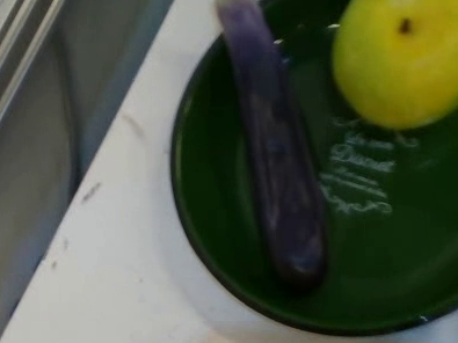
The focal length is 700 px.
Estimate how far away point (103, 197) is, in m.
0.479
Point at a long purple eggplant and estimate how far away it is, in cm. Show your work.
Location: (289, 204)
Edge pixels: (247, 141), (305, 130)
Apparent size = √((305 - 247)² + (141 - 130)²) = 59 px
Physical size ≈ 3.5 cm
Depth = focal length × physical size / apparent size = 700 × 3.5 / 59 = 41.5 cm
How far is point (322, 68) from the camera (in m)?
0.455
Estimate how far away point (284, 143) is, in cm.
40.6
